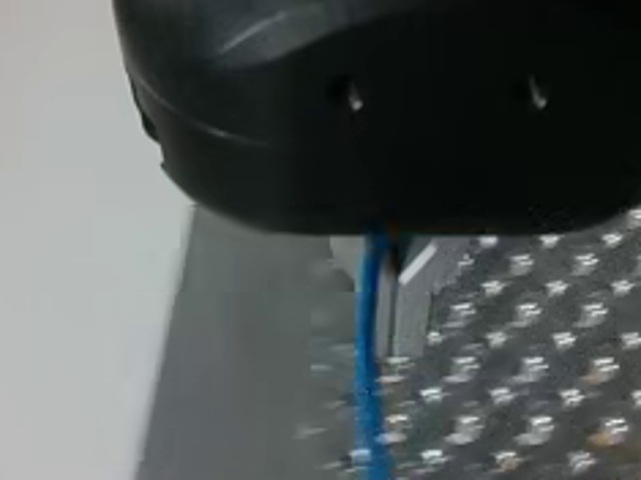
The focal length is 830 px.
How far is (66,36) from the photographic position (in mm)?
411

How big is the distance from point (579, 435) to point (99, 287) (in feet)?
0.57

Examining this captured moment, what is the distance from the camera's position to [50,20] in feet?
1.39

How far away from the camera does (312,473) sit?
22.6 centimetres

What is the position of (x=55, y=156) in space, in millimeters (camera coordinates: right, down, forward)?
(-111, -35, 354)

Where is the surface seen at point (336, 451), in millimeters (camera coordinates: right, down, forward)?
(5, 60, 230)

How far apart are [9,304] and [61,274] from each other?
0.83 inches

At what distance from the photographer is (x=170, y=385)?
0.815ft

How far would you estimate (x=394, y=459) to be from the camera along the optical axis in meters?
0.23

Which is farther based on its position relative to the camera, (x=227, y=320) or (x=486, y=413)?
(x=227, y=320)

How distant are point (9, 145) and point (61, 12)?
98 mm

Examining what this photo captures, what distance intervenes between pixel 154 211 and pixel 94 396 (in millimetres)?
83

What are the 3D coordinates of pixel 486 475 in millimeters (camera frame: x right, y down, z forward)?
(45, 64, 222)

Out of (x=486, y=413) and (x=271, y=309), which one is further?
(x=271, y=309)

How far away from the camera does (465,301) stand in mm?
261

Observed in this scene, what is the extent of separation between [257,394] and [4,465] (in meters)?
0.09

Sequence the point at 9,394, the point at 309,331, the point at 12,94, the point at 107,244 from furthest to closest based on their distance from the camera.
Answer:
the point at 12,94
the point at 107,244
the point at 9,394
the point at 309,331

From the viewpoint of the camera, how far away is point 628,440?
0.23m

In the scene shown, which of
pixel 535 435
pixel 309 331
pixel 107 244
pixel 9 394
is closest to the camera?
pixel 535 435

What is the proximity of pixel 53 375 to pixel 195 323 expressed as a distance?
0.191 ft

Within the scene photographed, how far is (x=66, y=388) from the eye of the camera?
27.8 centimetres

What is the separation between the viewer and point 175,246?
12.33 inches
